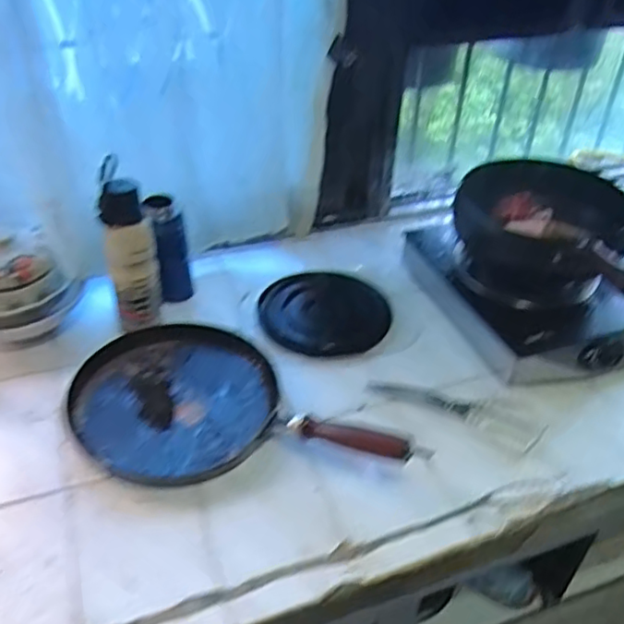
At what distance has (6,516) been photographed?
2.410ft

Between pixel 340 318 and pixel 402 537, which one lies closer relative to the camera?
pixel 402 537

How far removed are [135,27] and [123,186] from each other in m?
0.23

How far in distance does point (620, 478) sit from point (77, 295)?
2.638 feet

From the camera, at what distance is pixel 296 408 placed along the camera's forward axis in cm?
85.1

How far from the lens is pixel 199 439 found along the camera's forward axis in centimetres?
82.1

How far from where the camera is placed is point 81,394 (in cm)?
84.2

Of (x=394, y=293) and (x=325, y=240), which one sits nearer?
(x=394, y=293)

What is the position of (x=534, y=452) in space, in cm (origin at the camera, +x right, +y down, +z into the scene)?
(29.0, 18.4, 81.5)

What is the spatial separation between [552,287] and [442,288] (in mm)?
172

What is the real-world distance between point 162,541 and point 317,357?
0.35 metres

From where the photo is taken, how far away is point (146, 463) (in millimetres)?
789

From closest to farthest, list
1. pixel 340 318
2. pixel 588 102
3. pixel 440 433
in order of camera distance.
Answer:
pixel 440 433
pixel 340 318
pixel 588 102

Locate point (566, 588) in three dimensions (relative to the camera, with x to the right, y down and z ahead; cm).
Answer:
(52.2, 56.8, 128.2)

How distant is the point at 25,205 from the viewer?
3.155 ft

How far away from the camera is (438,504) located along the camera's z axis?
76.2cm

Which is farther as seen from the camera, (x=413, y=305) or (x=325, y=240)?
(x=325, y=240)

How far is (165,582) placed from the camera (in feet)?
2.26

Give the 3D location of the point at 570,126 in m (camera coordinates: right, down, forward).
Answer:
(0.583, -0.421, 1.411)

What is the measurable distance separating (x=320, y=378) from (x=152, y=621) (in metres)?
0.39

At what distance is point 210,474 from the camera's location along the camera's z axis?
780mm

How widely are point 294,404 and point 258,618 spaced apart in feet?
0.92

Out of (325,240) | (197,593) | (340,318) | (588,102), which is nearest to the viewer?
(197,593)
